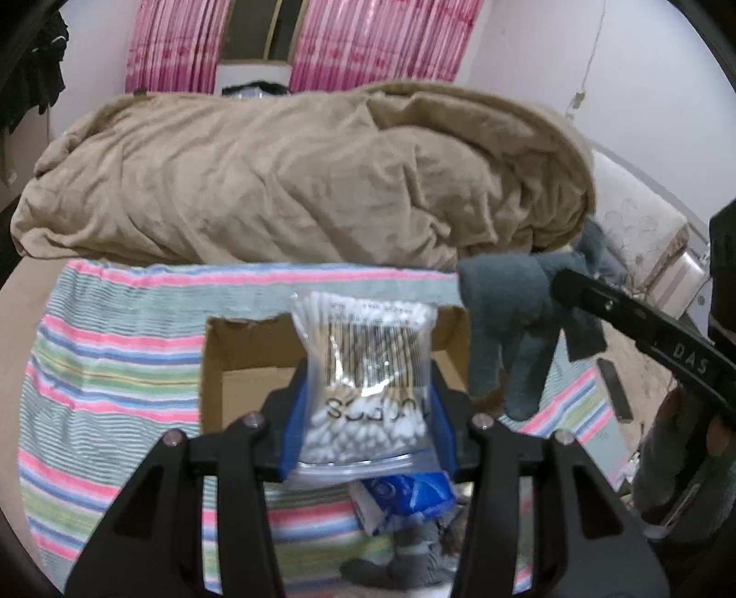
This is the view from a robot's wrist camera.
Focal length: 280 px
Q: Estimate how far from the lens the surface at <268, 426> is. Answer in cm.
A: 7.3 centimeters
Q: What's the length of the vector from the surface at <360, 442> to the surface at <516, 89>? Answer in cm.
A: 265.8 centimeters
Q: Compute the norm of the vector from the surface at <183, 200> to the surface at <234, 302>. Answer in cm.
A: 17.6 centimeters
